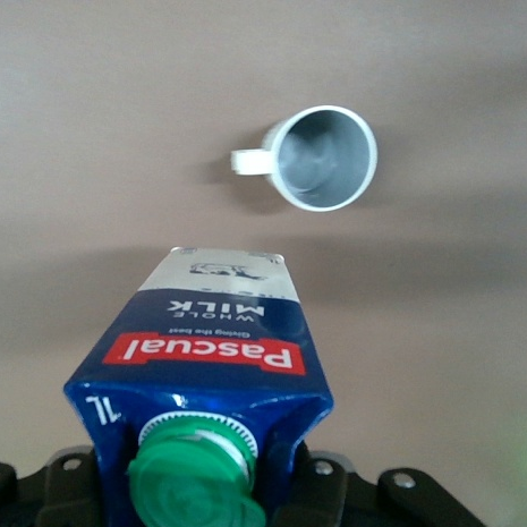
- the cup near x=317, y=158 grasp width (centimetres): 9
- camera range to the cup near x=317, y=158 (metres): 0.44
